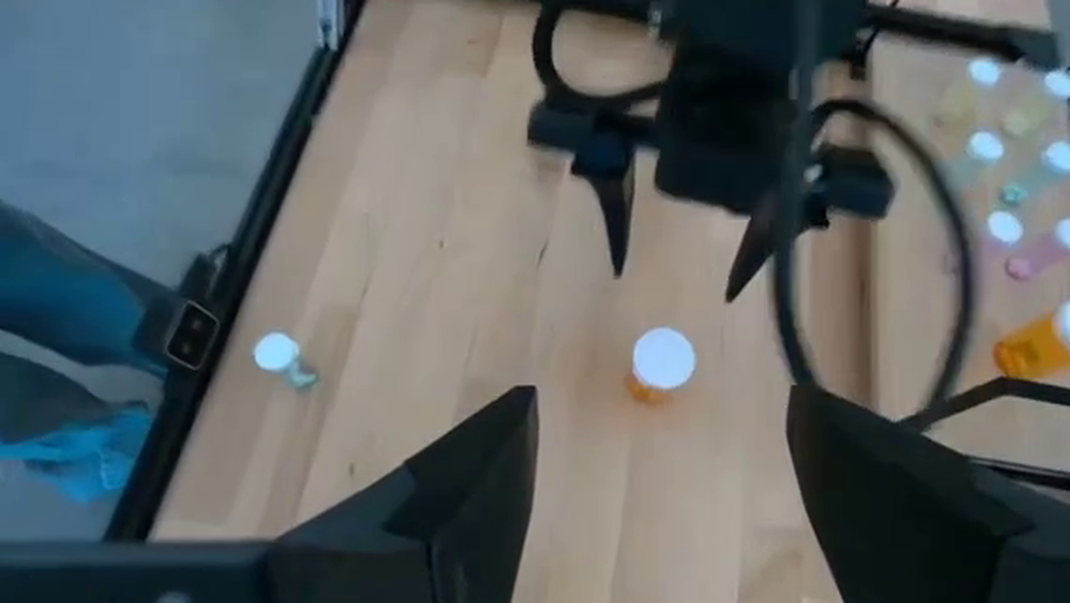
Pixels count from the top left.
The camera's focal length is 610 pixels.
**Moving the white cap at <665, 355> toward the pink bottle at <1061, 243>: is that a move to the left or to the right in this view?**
right

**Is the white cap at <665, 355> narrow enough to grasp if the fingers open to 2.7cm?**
no

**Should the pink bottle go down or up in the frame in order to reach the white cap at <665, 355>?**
down

